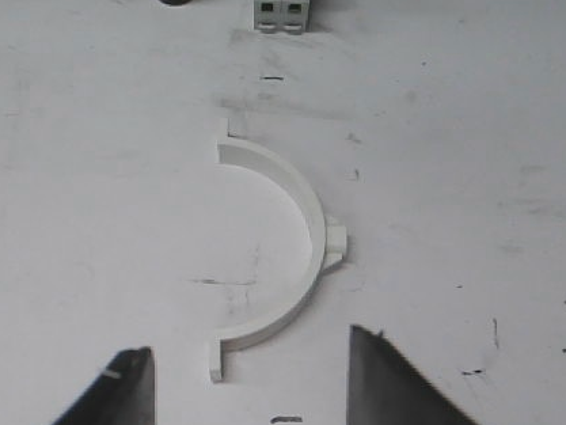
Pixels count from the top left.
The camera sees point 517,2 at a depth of 47.9 centimetres.
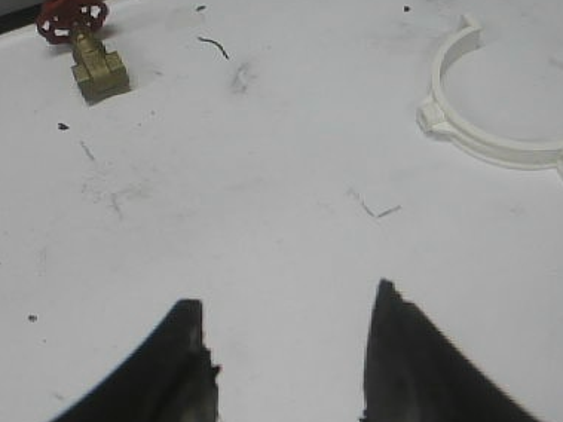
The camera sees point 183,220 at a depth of 45.4 centimetres.
